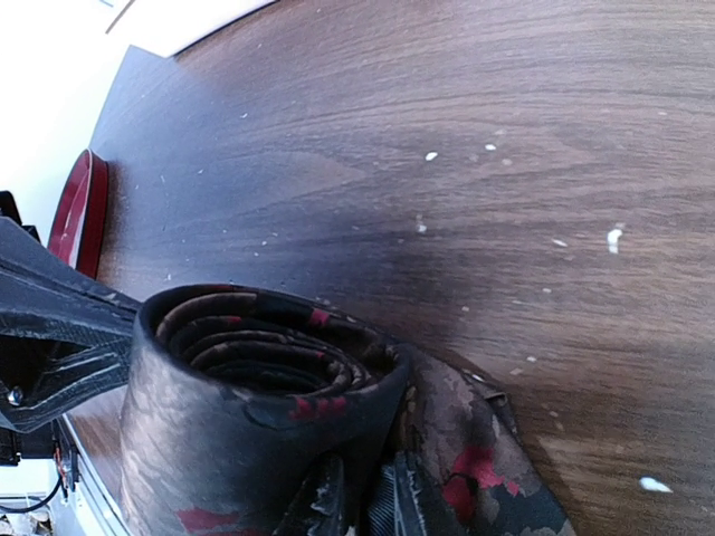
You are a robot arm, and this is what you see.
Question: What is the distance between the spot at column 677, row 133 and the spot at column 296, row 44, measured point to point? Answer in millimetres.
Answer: 193

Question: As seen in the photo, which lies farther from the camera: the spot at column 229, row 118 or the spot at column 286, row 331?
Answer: spot at column 229, row 118

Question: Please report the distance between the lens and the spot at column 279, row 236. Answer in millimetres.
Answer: 164

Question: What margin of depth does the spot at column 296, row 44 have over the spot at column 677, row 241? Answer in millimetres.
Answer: 114

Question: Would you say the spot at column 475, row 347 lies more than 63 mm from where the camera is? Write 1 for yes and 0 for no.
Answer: 1

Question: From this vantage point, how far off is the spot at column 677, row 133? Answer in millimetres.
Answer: 79

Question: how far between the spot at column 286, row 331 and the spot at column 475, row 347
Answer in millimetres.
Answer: 56

